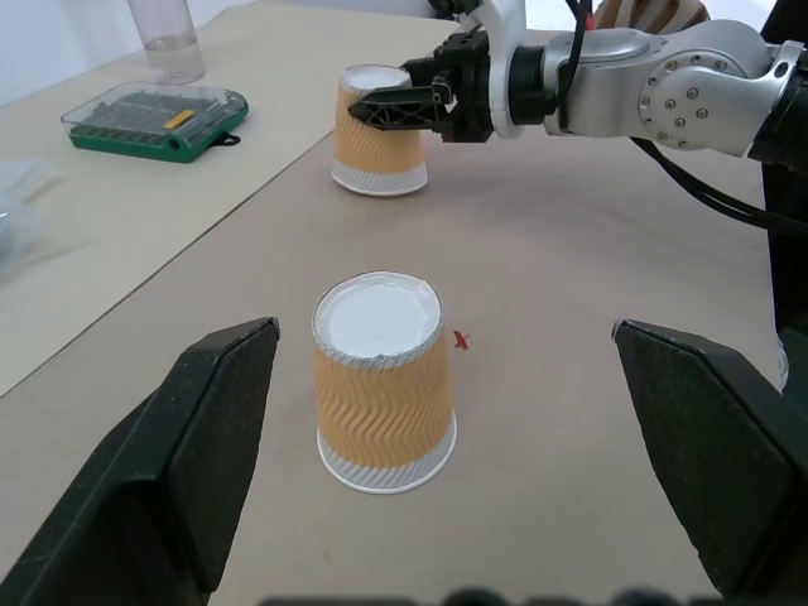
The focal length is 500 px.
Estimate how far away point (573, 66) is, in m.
0.28
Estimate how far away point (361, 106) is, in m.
0.36
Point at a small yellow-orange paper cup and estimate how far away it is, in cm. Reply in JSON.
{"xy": [381, 385], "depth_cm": 18.6}
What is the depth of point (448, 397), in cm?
21.7
